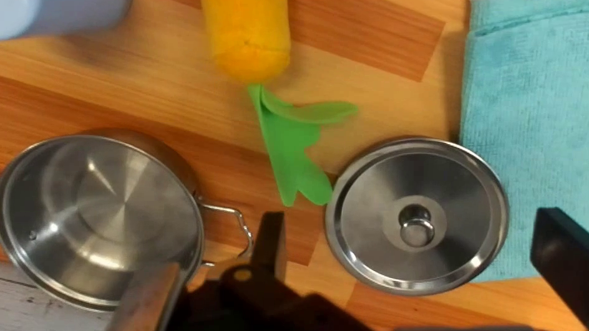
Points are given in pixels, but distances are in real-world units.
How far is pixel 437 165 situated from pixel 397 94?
0.139 ft

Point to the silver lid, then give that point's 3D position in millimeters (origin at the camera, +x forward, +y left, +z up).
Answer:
[418, 215], at (243, -67, -27)

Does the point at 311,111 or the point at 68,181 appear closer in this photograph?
the point at 311,111

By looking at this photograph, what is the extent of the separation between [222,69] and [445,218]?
138 mm

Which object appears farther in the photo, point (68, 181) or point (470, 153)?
point (68, 181)

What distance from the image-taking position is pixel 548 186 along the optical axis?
0.768 feet

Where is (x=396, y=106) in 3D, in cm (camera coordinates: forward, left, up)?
(23.0, -5.2, 3.0)

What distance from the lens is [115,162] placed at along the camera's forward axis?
24.8 centimetres

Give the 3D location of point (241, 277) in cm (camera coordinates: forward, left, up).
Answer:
(11.2, 1.3, -2.7)

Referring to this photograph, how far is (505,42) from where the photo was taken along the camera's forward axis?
20.6 cm

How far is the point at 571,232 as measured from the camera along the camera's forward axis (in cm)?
12.7

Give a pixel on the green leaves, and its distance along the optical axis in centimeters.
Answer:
(291, 151), 23.1 centimeters

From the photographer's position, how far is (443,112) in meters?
0.230

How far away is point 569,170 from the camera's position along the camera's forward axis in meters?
0.229

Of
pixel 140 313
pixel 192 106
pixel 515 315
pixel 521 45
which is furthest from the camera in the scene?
pixel 515 315

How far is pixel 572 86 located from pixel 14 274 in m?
0.311

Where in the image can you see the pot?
(100, 219)

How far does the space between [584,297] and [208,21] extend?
0.543 feet

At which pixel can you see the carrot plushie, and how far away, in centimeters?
[246, 20], 18.3 centimeters

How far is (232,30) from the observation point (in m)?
0.184

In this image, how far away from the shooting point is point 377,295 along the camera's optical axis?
27.5 cm
